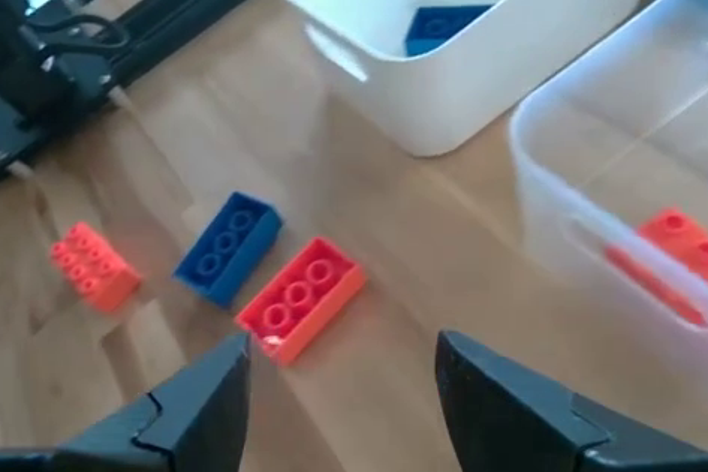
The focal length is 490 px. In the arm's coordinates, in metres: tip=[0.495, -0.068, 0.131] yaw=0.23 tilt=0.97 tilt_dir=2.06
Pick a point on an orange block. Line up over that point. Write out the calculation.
Orange block: at (693, 255)
Spot straight below the gripper: (433, 458)
Offset right in the picture ≈ 0.118 m
Offset up in the picture ≈ 0.067 m
Picture right, in the arm's axes = (cos(yaw), sin(yaw)) = (cos(0.23), sin(0.23)) = (0.974, 0.228)
Picture up, in the arm's axes = (-sin(yaw), cos(yaw)) = (-0.228, 0.974)
Move = offset right × picture right + offset up × picture up = 0.118 × (0.974, 0.228) + 0.067 × (-0.228, 0.974) = (0.100, 0.092) m
New position = tip + move = (0.495, -0.068) + (0.100, 0.092) = (0.595, 0.024) m
Distance to move = √(0.100² + 0.092²) = 0.136 m
Lined up before the move (within 0.02 m)? 0.136 ≥ 0.02, so no
